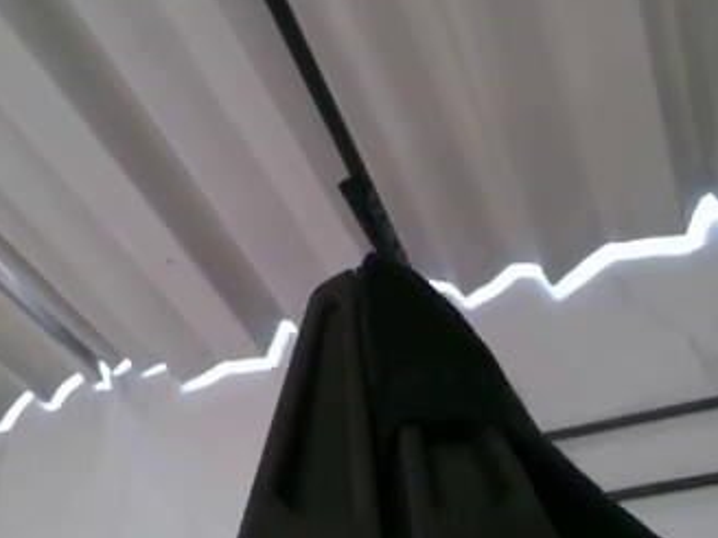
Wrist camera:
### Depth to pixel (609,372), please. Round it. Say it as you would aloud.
one hundred forty centimetres

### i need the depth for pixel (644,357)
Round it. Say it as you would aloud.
one hundred forty centimetres

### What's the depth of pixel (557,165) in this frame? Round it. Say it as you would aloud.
one hundred forty-eight centimetres

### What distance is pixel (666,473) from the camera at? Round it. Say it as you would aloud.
one hundred twenty-three centimetres

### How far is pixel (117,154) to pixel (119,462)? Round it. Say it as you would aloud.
seventy-nine centimetres

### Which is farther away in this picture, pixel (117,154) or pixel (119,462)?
pixel (119,462)

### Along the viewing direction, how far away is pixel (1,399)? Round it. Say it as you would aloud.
one hundred ninety-eight centimetres

